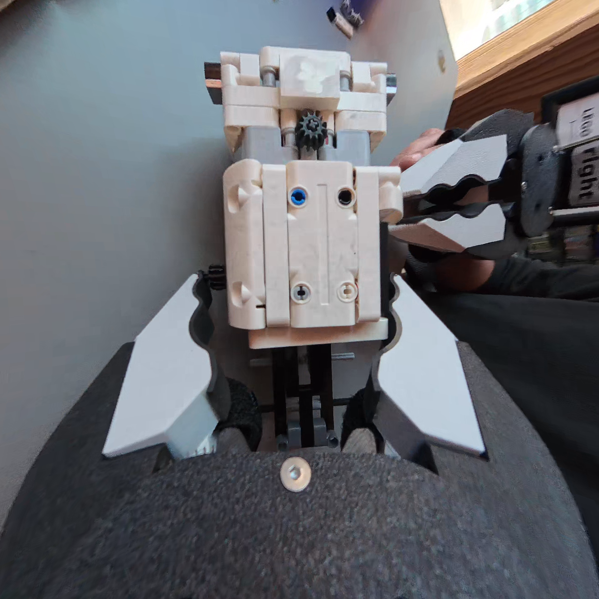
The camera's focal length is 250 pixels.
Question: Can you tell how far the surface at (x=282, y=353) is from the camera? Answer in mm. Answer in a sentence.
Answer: The surface at (x=282, y=353) appears at a camera distance of 135 millimetres.

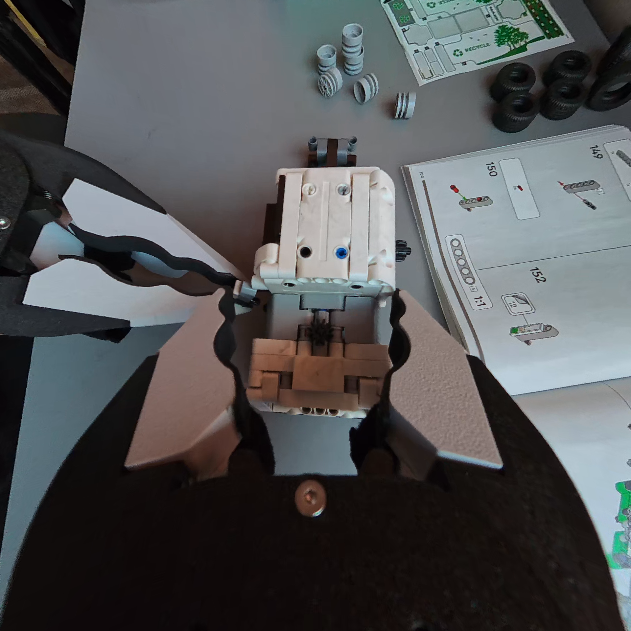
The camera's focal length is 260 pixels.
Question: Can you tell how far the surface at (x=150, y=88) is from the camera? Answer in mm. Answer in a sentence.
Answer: The surface at (x=150, y=88) appears at a camera distance of 266 millimetres.

